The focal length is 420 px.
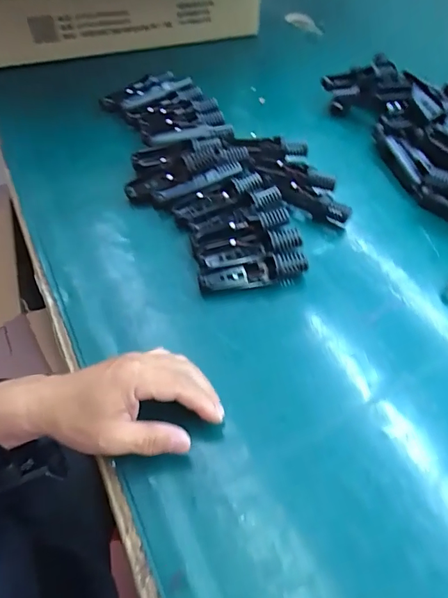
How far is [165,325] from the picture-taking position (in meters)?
0.452

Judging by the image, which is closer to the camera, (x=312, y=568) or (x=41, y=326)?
(x=312, y=568)

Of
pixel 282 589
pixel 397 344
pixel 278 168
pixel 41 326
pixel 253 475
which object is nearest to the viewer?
pixel 282 589

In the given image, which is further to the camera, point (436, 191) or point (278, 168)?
point (278, 168)

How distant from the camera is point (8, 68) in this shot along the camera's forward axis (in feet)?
2.351

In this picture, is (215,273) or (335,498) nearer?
(335,498)

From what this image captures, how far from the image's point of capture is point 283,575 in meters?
0.325

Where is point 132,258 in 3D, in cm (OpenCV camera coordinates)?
(-10.3, -4.7, 47.8)

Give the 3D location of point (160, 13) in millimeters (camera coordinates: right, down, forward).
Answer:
(-104, -475, 670)

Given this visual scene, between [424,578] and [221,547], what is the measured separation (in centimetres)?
15.4

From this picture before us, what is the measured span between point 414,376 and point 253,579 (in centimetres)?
23.3

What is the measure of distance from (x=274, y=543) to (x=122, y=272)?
0.300 m

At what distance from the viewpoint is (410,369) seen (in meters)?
0.418

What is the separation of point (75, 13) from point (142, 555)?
0.728 m

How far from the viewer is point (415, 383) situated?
16.17 inches

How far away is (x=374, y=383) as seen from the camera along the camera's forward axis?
0.411m

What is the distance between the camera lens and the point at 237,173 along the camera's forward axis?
0.531m

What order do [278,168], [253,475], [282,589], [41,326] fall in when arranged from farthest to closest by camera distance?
[41,326] → [278,168] → [253,475] → [282,589]

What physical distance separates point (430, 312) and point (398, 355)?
0.237 feet

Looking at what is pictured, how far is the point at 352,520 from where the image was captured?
0.339 meters

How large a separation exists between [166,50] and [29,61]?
0.235 metres

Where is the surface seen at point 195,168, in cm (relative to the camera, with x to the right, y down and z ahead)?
(-3.5, -16.6, 51.7)

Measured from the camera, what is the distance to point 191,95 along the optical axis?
2.050ft
